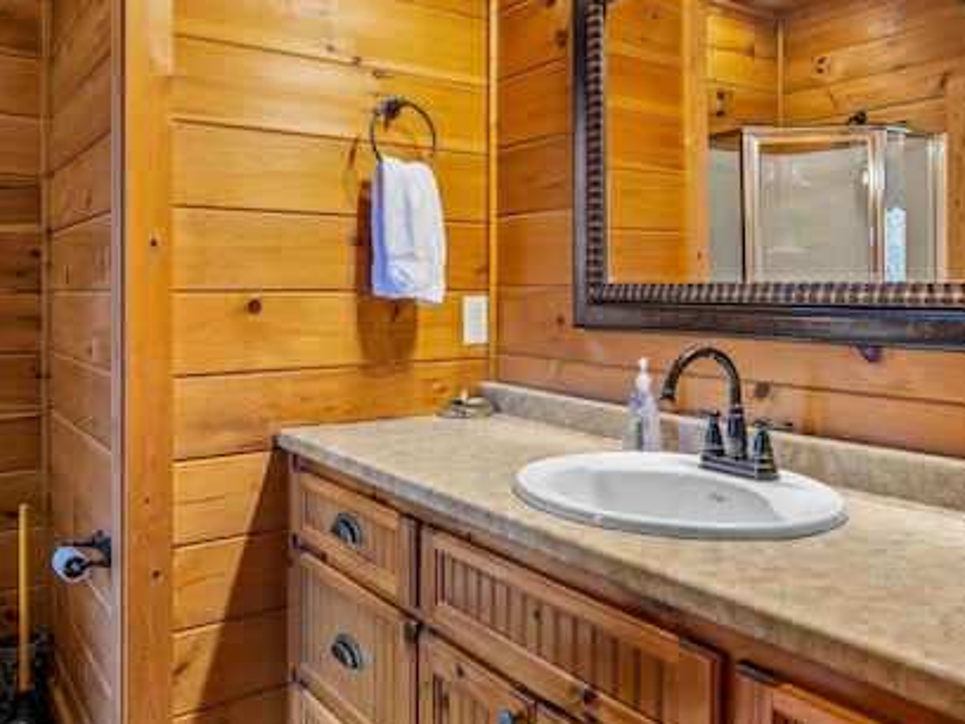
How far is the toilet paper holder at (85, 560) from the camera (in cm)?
165.3
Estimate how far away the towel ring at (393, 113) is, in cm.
187.2
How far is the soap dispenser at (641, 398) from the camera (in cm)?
150.3
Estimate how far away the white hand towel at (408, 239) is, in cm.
177.3
